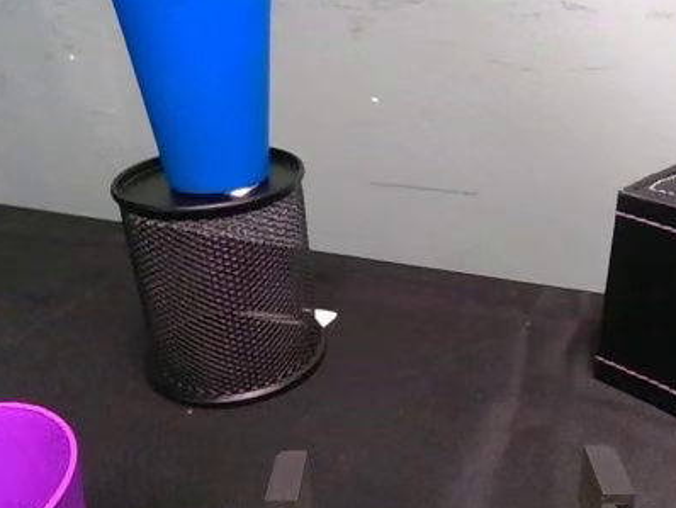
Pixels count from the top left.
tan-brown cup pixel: Not found
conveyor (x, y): No conveyor in this image
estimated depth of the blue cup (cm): 26
